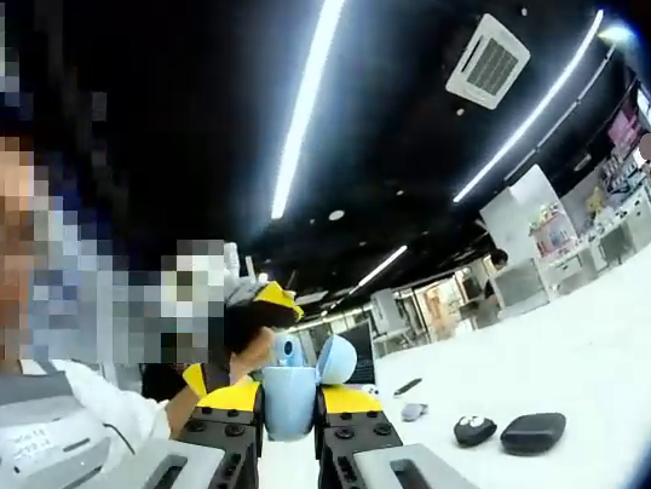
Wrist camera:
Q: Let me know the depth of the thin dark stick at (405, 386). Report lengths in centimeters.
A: approx. 66.9 cm
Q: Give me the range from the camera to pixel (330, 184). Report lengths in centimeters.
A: approx. 303.8 cm
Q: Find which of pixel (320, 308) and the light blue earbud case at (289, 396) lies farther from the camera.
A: pixel (320, 308)
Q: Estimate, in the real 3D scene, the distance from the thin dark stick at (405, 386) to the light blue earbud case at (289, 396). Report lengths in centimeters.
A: approx. 74.0 cm
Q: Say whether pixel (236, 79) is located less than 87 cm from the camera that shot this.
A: no
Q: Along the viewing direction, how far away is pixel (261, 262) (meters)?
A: approx. 4.182 m
